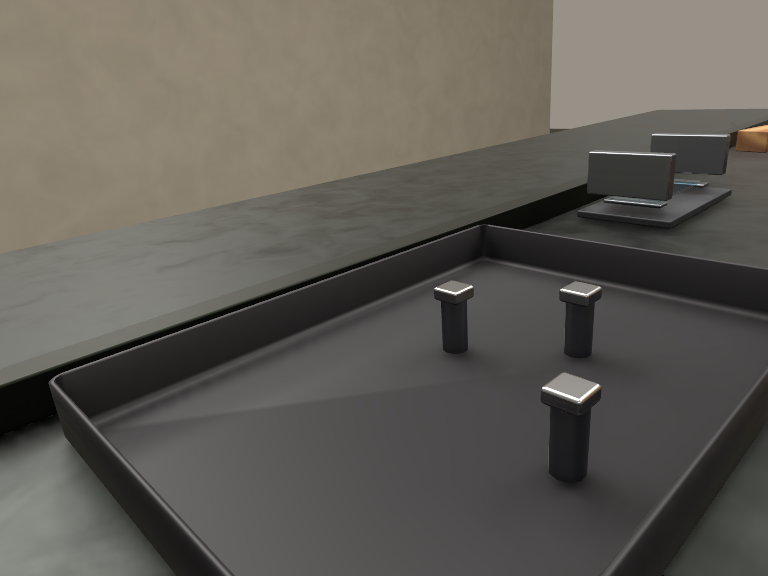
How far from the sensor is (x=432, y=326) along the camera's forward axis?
39.2cm

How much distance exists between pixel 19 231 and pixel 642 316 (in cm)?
467.4

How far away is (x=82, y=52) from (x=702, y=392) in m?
4.852

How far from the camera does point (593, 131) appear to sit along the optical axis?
1425 mm

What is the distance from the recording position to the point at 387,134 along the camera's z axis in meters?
6.375

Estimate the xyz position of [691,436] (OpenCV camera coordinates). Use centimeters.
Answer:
(13.9, 6.7, 25.9)

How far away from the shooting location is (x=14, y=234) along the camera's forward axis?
409.7 cm

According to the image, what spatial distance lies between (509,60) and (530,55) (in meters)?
0.500

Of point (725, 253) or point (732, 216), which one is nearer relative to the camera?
point (725, 253)

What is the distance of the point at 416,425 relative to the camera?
0.928ft

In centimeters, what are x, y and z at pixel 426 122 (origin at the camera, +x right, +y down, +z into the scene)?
(50.0, -194.8, 676.4)

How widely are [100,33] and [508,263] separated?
468.8 cm

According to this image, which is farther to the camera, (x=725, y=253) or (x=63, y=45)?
(x=63, y=45)

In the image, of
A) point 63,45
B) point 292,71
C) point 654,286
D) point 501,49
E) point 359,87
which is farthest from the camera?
point 501,49

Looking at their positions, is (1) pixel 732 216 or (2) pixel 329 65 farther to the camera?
(2) pixel 329 65

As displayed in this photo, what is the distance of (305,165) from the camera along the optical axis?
570.2cm

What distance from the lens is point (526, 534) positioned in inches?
8.35

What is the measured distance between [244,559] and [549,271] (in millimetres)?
343

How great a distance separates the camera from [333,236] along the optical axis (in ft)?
2.125

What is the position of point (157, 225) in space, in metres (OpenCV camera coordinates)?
(-0.302, -0.083, 0.767)

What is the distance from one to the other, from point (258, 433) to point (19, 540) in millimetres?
105

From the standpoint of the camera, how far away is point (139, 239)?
2.296 feet

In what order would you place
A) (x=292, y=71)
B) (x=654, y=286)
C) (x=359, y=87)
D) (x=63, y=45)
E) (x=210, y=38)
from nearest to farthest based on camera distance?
(x=654, y=286) < (x=63, y=45) < (x=210, y=38) < (x=292, y=71) < (x=359, y=87)
